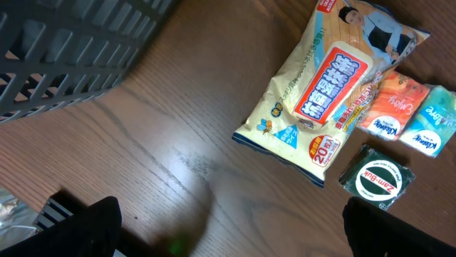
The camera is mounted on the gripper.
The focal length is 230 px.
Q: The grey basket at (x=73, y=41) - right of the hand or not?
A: Nope.
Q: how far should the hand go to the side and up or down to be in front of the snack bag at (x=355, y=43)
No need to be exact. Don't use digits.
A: Thirteen centimetres to the right, five centimetres up.
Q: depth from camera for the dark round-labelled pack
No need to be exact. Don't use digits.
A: Twenty-nine centimetres.
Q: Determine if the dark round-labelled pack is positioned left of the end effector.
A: Nope.
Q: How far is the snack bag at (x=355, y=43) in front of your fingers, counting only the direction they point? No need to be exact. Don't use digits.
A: Eighteen centimetres.
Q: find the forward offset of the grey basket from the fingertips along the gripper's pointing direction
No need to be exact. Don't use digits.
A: Eleven centimetres.
